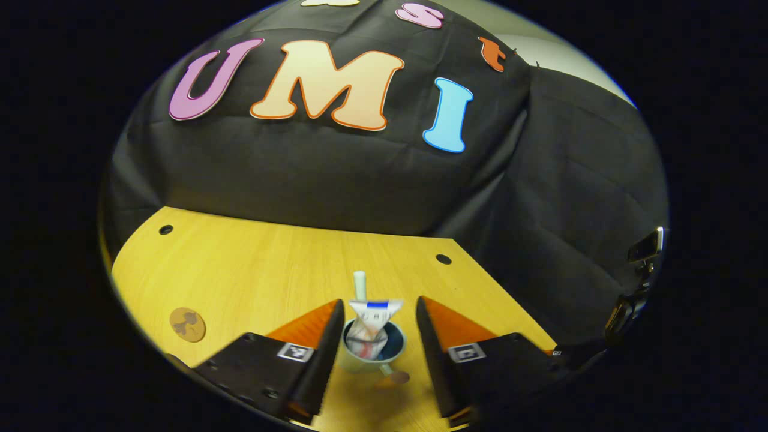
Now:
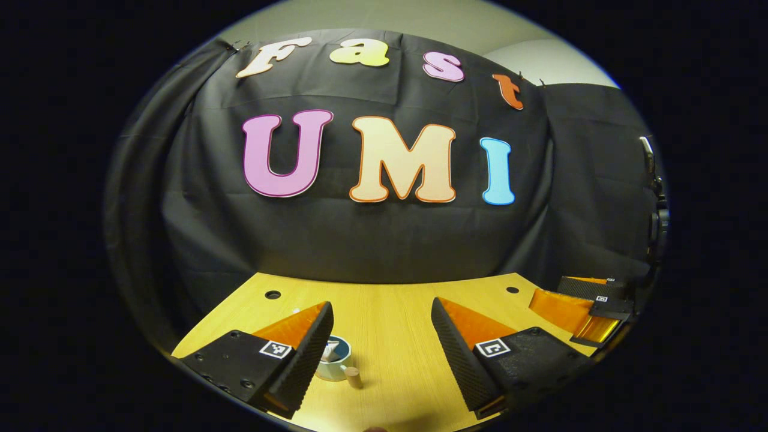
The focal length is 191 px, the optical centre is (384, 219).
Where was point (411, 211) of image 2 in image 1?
[323, 135]
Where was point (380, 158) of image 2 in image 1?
[297, 75]
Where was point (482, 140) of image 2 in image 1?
[438, 79]
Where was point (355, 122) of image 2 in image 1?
[286, 45]
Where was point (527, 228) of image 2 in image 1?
[474, 189]
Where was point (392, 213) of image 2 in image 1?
[298, 135]
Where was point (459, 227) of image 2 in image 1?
[383, 165]
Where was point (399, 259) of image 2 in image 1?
[302, 196]
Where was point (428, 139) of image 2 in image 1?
[366, 63]
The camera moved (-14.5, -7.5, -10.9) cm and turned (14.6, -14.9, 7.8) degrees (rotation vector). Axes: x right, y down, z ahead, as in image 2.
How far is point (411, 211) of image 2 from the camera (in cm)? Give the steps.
Match in image 1: (323, 135)
Lens distortion: too large to triangulate
Depth ≈ 60.6 cm
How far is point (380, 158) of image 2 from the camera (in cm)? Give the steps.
Match in image 1: (297, 75)
Lens distortion: too large to triangulate
Depth ≈ 55.8 cm
